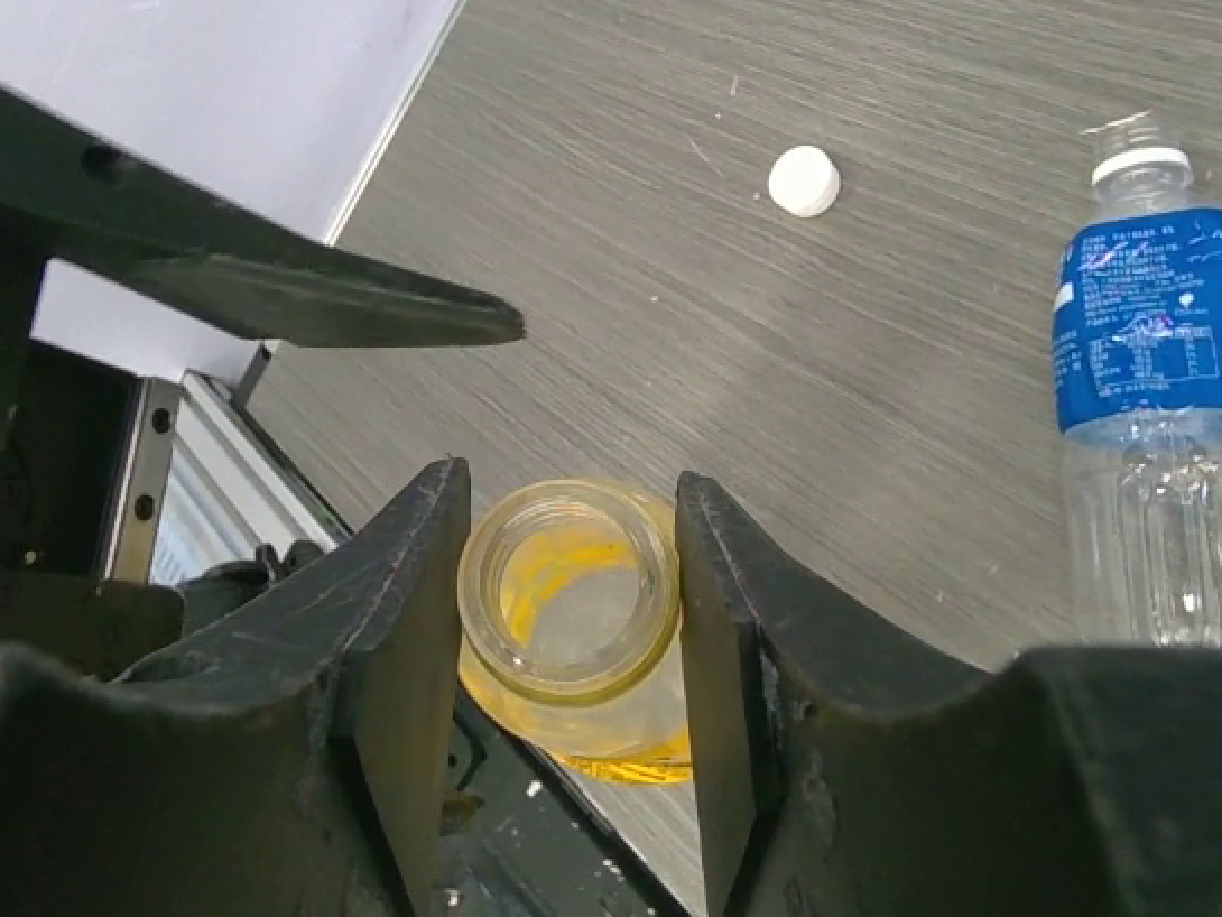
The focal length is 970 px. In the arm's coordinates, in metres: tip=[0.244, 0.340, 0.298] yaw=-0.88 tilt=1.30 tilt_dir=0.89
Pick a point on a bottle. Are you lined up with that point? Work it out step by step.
Bottle: at (1169, 380)
Going straight down, the gripper lands at: (611, 504)
Gap right in the picture ~ 0.069 m
Gap up in the picture ~ 0.070 m
Picture right, in the arm's axes = (cos(yaw), sin(yaw)) = (cos(-0.88), sin(-0.88)) = (0.637, -0.771)
Picture up, in the arm's axes = (-sin(yaw), cos(yaw)) = (0.771, 0.637)
Move = gap right * picture right + gap up * picture up = 0.069 * (0.637, -0.771) + 0.070 * (0.771, 0.637) = (0.098, -0.009) m
Goal = tip + move = (0.244, 0.340) + (0.098, -0.009) = (0.342, 0.331) m
Distance to move = sqrt(0.098**2 + (-0.009)**2) = 0.098 m
Lined up (within 0.02 m)? 0.098 >= 0.02, so no
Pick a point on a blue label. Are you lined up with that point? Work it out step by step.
Blue label: at (1162, 306)
Going straight down, the gripper lands at: (611, 504)
Gap right in the picture ~ 0.071 m
Gap up in the picture ~ 0.096 m
Picture right, in the arm's axes = (cos(yaw), sin(yaw)) = (cos(-0.88), sin(-0.88)) = (0.637, -0.771)
Picture up, in the arm's axes = (-sin(yaw), cos(yaw)) = (0.771, 0.637)
Move = gap right * picture right + gap up * picture up = 0.071 * (0.637, -0.771) + 0.096 * (0.771, 0.637) = (0.119, 0.006) m
Goal = tip + move = (0.244, 0.340) + (0.119, 0.006) = (0.363, 0.346) m
Distance to move = sqrt(0.119**2 + 0.006**2) = 0.119 m
Lined up (within 0.02 m)? 0.119 >= 0.02, so no
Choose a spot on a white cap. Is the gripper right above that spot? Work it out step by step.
White cap: at (806, 182)
Going straight down, the gripper lands at: (611, 504)
Gap right in the picture ~ -0.060 m, after correcting for the viewing angle (in raw pixels, the point is right of the landing spot)
Gap up in the picture ~ 0.208 m
Picture right, in the arm's axes = (cos(yaw), sin(yaw)) = (cos(-0.88), sin(-0.88)) = (0.637, -0.771)
Picture up, in the arm's axes = (-sin(yaw), cos(yaw)) = (0.771, 0.637)
Move = gap right * picture right + gap up * picture up = -0.060 * (0.637, -0.771) + 0.208 * (0.771, 0.637) = (0.122, 0.179) m
Goal = tip + move = (0.244, 0.340) + (0.122, 0.179) = (0.366, 0.519) m
Distance to move = sqrt(0.122**2 + 0.179**2) = 0.217 m
Lined up (within 0.02 m)? 0.217 >= 0.02, so no
